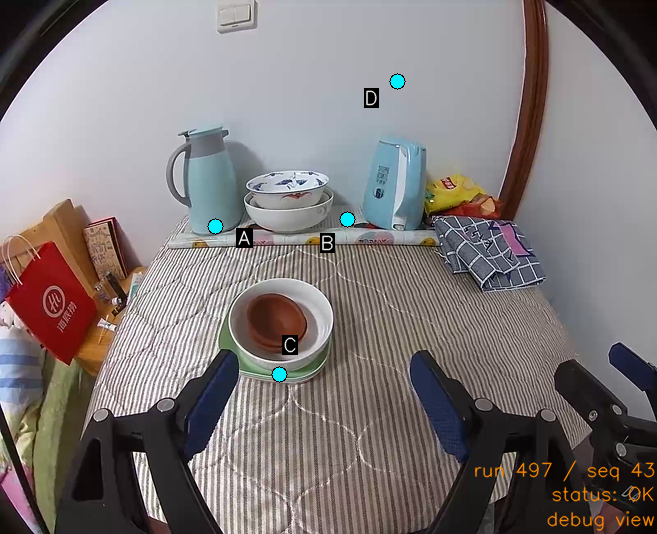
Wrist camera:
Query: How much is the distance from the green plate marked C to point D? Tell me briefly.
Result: About 66.2 cm, straight-line.
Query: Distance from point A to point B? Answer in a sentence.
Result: It comes to 31.4 cm.
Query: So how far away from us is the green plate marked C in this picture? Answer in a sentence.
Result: Its depth is about 27.0 cm.
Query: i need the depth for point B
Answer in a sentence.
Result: Its depth is about 60.0 cm.
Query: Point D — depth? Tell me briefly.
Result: Estimated at 44.4 cm.
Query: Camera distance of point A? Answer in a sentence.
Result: I'd estimate 52.2 cm.
